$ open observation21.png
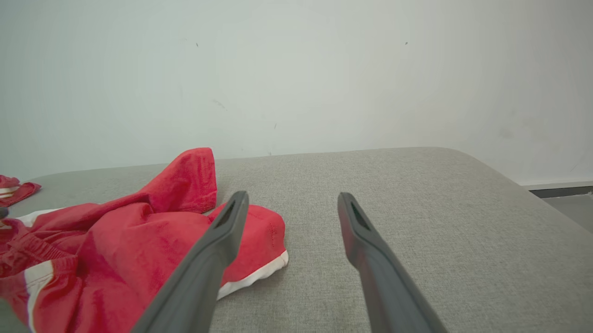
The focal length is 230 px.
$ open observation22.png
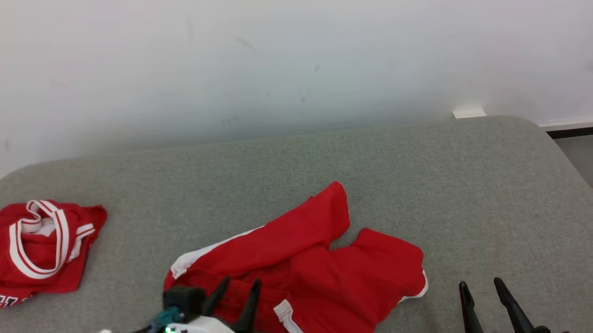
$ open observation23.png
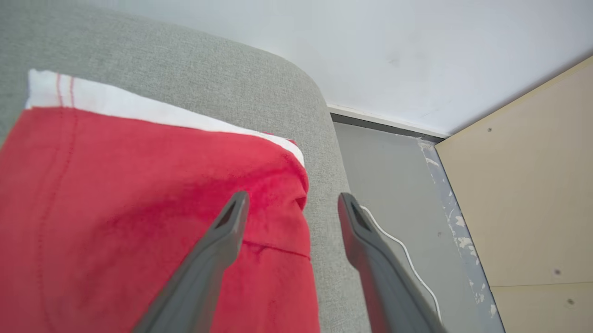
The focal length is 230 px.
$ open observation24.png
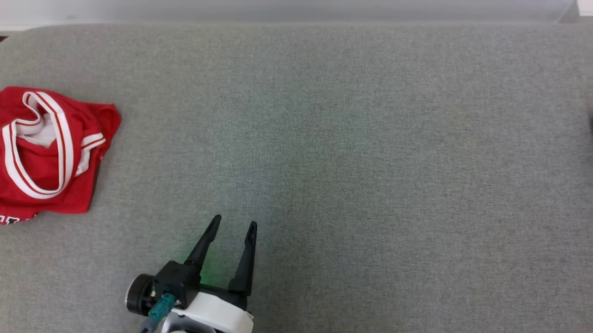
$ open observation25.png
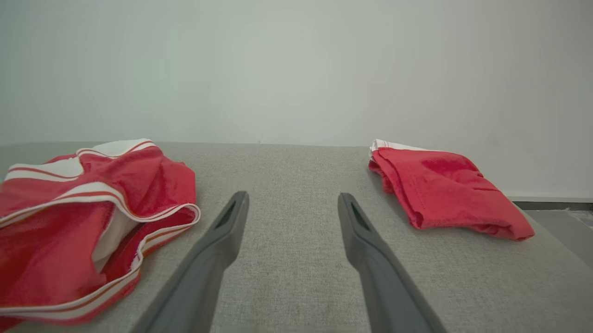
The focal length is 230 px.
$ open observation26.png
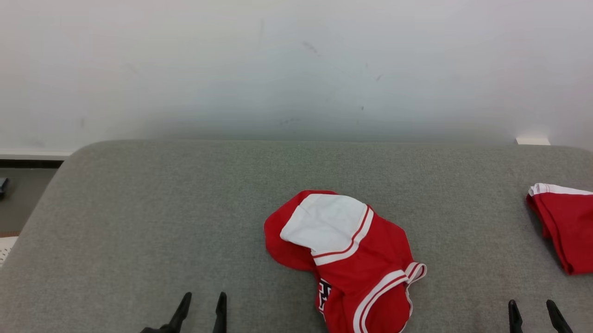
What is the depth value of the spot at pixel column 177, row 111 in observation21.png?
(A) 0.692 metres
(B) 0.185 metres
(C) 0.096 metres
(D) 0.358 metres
A
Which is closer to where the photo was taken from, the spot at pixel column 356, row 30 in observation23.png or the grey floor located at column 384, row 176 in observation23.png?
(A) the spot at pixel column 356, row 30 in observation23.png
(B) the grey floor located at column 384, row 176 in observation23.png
A
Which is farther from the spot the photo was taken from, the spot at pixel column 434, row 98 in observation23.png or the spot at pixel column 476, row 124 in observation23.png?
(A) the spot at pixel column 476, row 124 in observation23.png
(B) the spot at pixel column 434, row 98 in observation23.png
A
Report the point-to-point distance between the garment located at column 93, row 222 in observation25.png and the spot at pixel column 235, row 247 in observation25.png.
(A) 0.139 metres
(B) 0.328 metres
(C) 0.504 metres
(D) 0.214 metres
A
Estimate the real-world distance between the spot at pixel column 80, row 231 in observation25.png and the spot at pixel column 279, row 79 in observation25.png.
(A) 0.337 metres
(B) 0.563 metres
B
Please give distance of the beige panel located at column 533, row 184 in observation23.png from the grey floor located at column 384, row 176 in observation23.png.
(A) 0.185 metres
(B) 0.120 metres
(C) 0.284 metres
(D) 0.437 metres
D
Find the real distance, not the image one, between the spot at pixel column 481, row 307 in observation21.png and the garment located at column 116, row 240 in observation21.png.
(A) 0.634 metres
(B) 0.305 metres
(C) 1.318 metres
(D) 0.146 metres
B
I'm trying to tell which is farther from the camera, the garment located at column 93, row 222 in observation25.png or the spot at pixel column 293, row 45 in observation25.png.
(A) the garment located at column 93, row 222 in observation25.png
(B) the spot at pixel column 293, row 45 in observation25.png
B
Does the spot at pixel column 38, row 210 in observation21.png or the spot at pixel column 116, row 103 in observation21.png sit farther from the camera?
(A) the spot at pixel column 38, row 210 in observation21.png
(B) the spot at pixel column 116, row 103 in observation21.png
B
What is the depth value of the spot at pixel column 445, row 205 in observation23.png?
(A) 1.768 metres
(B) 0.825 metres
B
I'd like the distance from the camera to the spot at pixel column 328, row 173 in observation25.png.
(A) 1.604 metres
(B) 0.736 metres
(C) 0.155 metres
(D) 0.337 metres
D
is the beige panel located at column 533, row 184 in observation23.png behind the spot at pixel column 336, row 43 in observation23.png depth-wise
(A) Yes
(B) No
A
